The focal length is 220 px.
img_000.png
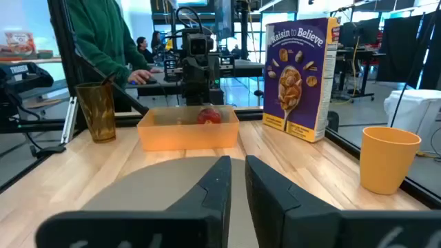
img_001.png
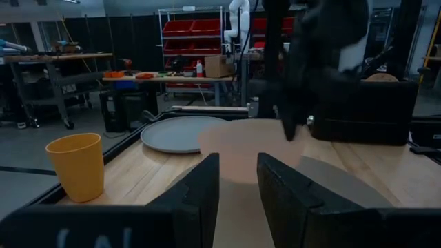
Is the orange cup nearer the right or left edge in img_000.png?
right
